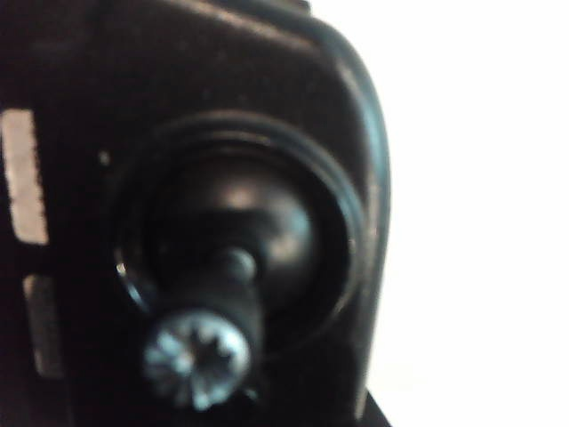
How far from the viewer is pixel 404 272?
0.319ft

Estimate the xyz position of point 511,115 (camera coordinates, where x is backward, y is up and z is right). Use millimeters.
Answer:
(-83, 20, 45)

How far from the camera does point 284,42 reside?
4.9 centimetres

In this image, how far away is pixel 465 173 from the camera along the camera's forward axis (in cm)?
8.8

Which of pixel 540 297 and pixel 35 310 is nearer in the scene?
pixel 35 310

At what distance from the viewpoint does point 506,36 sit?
7.8cm

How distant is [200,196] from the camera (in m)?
0.054

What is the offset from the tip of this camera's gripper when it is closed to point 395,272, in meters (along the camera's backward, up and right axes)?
(-0.002, 0.023, 0.034)

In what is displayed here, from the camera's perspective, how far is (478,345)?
0.343 feet

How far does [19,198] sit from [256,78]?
0.041m

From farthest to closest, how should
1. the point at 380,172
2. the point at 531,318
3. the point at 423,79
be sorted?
the point at 531,318
the point at 423,79
the point at 380,172

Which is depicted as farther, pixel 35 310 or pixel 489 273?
pixel 489 273

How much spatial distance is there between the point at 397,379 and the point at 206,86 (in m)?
0.093

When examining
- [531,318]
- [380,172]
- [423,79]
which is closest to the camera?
[380,172]

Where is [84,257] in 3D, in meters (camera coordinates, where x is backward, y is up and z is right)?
(-0.061, -0.007, -0.031)

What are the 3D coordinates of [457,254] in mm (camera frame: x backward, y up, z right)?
(-95, -10, 39)

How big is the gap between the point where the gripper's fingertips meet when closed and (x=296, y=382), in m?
0.041

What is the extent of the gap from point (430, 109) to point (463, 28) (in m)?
0.016

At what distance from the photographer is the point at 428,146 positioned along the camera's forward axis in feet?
0.281

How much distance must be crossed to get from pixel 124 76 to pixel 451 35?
0.060 metres

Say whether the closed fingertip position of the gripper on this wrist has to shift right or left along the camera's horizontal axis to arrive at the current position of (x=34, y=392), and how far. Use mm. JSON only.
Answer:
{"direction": "left", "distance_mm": 38}

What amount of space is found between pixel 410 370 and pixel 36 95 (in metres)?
0.103

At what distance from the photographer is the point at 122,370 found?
64 mm

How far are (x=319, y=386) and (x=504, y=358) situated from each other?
0.071 meters

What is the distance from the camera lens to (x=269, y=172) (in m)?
0.053
